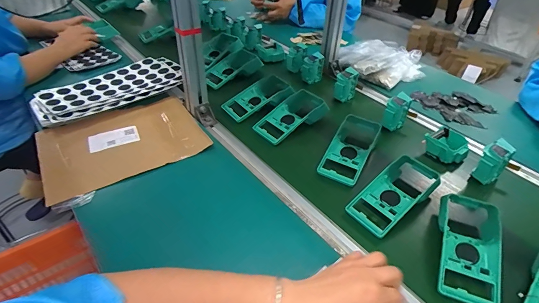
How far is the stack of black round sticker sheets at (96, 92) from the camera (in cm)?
82.3
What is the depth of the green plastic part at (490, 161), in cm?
65.1
